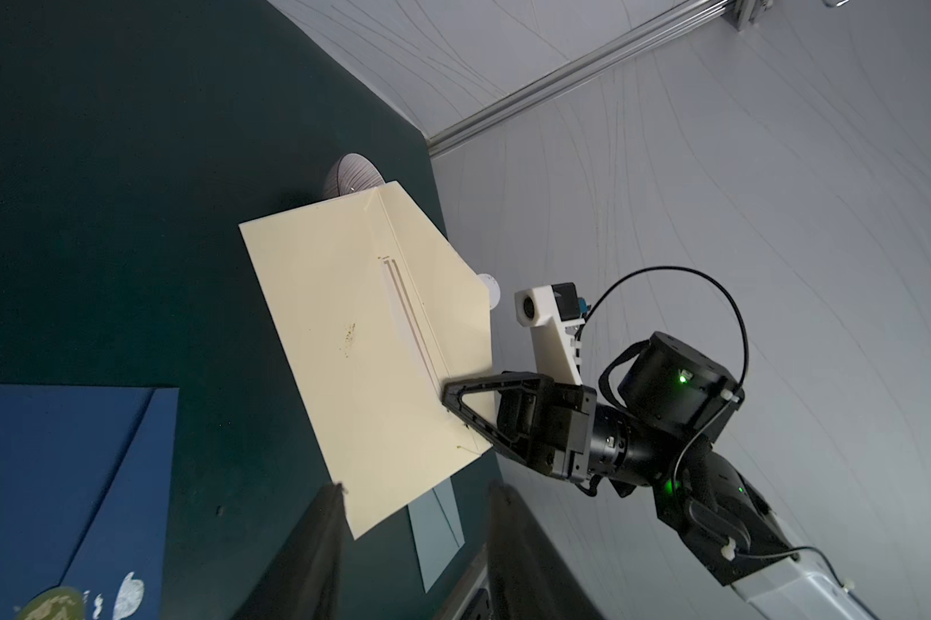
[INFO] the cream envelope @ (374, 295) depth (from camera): 0.29m
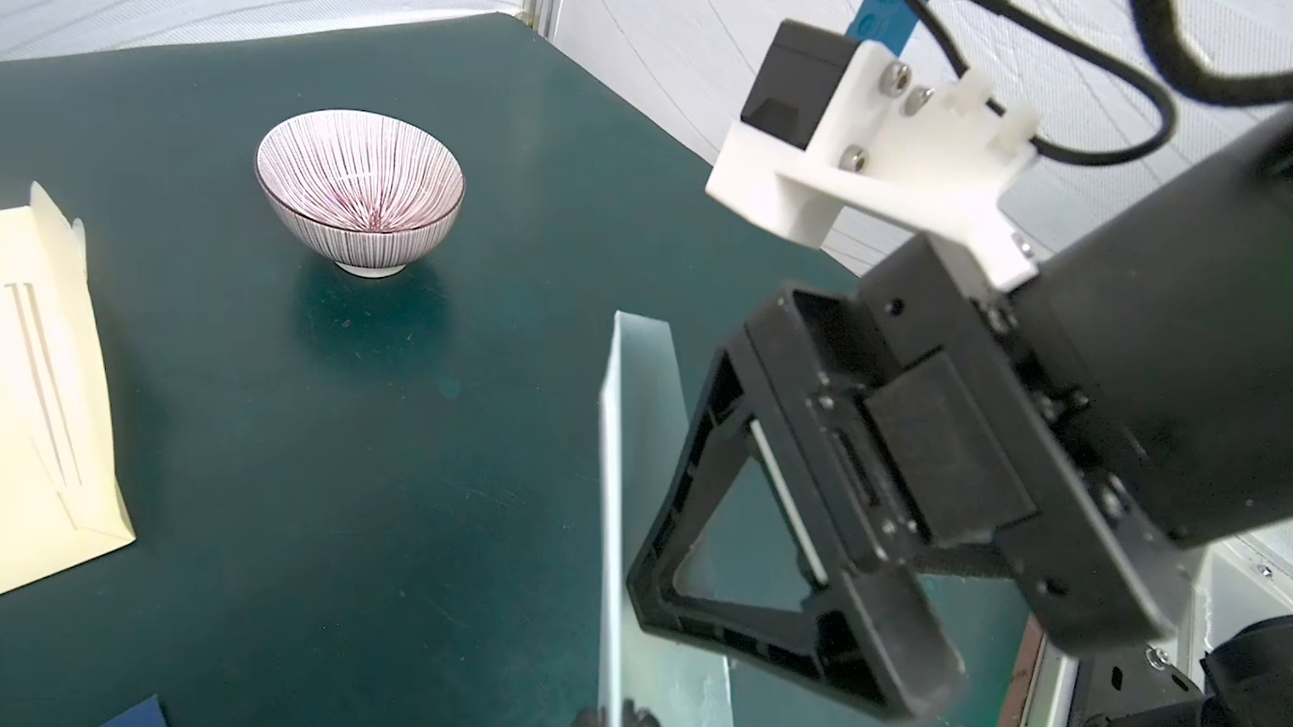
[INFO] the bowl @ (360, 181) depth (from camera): 0.37m
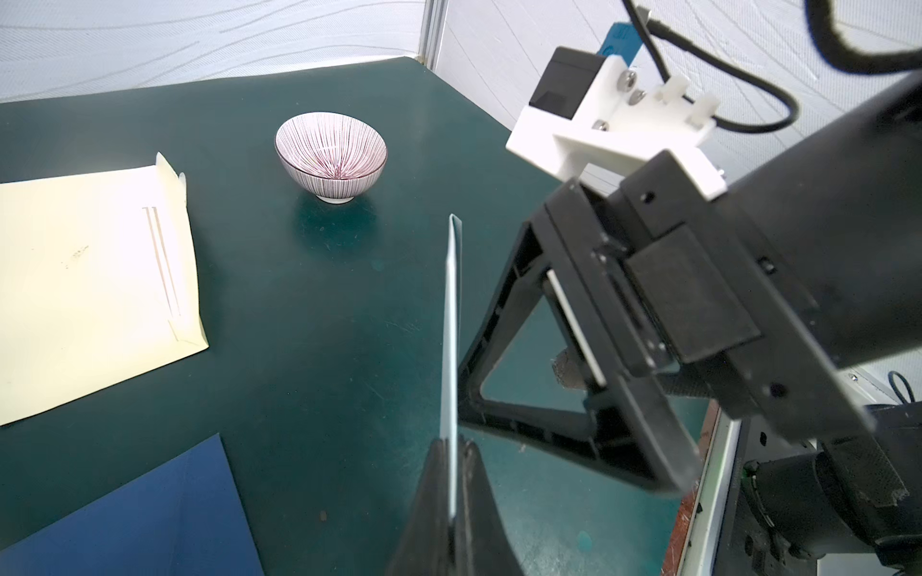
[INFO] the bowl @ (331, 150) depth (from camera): 0.38m
